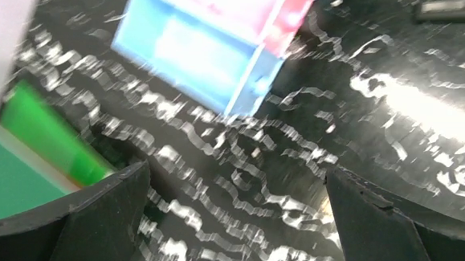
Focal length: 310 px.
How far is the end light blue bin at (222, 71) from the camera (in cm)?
35.2
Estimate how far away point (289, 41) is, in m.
0.349
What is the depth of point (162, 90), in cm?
41.8
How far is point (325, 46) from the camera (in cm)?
34.2
